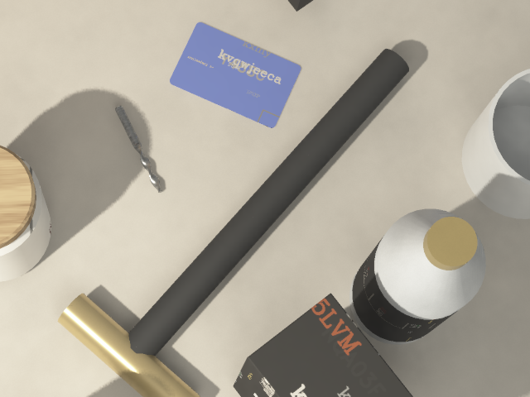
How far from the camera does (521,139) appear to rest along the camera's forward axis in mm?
1058

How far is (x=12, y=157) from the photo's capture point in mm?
917

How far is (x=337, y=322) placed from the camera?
85.1 cm

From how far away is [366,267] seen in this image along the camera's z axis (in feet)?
3.103

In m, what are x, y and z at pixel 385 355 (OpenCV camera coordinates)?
(0.087, 0.113, 1.016)

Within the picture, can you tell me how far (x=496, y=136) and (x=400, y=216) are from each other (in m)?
0.096

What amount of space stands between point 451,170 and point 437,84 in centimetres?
6.8

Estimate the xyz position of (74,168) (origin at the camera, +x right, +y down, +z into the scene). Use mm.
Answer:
(-139, -22, 1031)

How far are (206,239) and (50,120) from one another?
0.477 feet

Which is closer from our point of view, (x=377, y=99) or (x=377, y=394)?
(x=377, y=394)

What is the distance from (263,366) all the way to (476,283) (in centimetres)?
14.6

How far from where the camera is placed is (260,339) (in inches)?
39.84

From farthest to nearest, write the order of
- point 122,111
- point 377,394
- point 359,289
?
point 122,111, point 359,289, point 377,394

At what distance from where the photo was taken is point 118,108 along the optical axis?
1038 mm

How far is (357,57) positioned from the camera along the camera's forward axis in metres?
1.068

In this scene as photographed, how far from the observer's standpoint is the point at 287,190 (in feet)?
3.328

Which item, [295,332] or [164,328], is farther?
[164,328]
